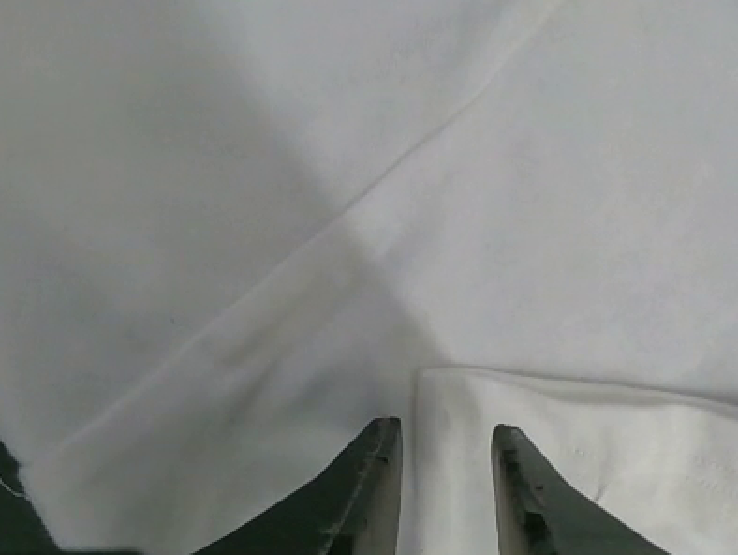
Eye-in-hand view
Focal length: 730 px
In this photo, of the point at (317, 169) and the point at (519, 554), the more distant one is the point at (317, 169).
Looking at the point at (688, 377) and the point at (6, 92), the camera sits closer to the point at (6, 92).
The point at (437, 454) sits 16.7 cm from the camera.
